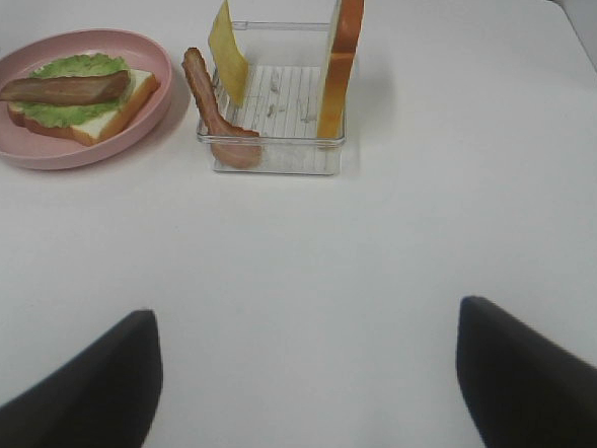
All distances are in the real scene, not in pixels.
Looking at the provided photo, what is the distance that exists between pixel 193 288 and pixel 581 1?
1.839 feet

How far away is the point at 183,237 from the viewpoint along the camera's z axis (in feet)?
1.426

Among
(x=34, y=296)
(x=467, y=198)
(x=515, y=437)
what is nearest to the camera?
(x=515, y=437)

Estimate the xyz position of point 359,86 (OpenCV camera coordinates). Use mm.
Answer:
(67, -152, 555)

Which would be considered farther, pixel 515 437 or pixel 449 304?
pixel 449 304

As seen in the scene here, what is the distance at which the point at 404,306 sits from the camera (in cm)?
38.9

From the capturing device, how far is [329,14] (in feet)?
2.117

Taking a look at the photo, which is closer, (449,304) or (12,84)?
(449,304)

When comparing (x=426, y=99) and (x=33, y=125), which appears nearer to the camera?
(x=33, y=125)

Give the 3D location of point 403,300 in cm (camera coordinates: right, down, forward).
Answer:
(8.1, 5.9, 39.2)

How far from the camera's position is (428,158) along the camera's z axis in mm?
485

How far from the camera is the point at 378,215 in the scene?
1.458 feet

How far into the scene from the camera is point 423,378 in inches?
13.97

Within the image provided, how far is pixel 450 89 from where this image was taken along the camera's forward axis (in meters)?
0.548

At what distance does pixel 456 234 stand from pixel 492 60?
0.262 meters

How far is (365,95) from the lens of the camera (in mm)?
546

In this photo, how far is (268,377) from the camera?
1.175ft

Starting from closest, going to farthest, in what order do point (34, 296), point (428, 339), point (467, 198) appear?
point (428, 339) → point (34, 296) → point (467, 198)

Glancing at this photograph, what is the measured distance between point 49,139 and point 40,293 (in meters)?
0.177

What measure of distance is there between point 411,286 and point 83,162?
317mm

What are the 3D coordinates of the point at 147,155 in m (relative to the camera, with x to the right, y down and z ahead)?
(-0.148, -0.067, 0.498)

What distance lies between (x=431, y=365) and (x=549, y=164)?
24.1 cm

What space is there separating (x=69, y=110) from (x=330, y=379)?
1.178 ft
